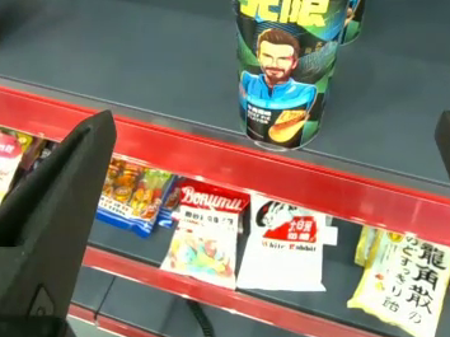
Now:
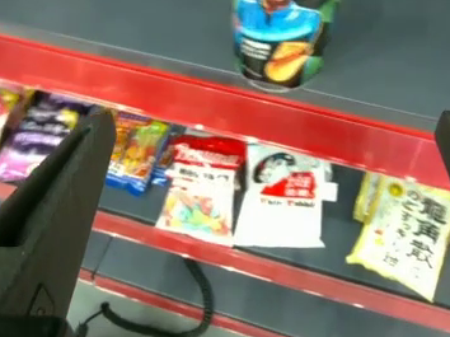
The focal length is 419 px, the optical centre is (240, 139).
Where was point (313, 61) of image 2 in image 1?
[310, 125]
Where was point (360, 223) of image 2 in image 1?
[361, 267]
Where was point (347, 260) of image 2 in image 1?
[348, 304]
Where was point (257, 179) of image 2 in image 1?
[260, 223]
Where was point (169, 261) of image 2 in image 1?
[172, 303]
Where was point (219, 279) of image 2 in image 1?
[221, 323]
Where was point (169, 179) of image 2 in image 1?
[175, 222]
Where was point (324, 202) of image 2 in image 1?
[325, 246]
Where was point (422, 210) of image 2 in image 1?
[421, 255]
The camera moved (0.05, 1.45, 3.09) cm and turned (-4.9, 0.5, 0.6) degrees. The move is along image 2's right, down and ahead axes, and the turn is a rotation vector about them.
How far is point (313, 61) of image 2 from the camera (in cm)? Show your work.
Match in image 1: (310, 125)
Lens distortion: small
Corrected for the turn = (310, 125) rotated by (4.9, -0.5, -0.6) degrees = (306, 88)
Disparity in y = 88 - 61 = 27 px
Pixels from centre = 88 - 139 = -51 px
Depth = (focal length * move down - pixels from centre * move ahead) / disparity = (419 * 1.45 - (-51) * 3.09) / 27 = (607.55 - (-157.59)) / 27 = 765.14 / 27 = 28.3 cm
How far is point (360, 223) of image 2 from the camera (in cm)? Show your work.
Match in image 1: (361, 267)
Lens distortion: small
Corrected for the turn = (361, 267) rotated by (4.9, -0.5, -0.6) degrees = (356, 227)
Disparity in x = 356 - 360 = -4 px, too small to triangulate
Depth ~ 68.4 cm
